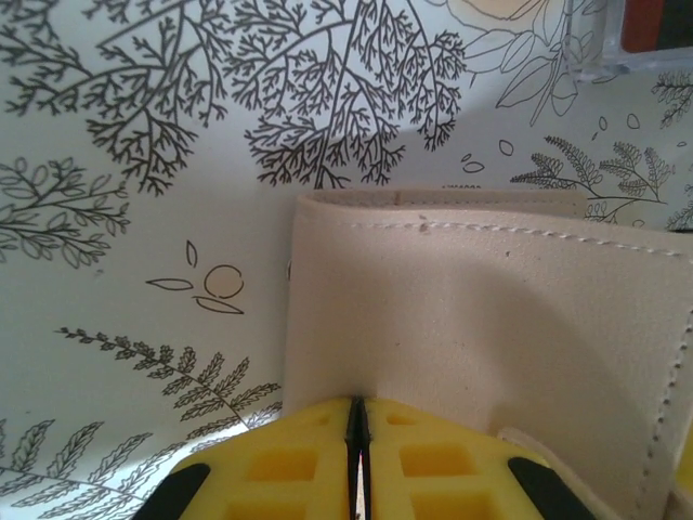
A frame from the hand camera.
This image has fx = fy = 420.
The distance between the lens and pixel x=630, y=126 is 4.7 in.
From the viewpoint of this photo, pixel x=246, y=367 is 3.6 in away.
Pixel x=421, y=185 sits 3.7 in from the camera.
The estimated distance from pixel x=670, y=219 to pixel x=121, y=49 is 6.7 in.
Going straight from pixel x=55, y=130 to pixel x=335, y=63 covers 1.8 in.
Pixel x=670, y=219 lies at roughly 5.8 in from the camera.
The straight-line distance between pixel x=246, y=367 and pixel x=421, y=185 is 2.2 in.
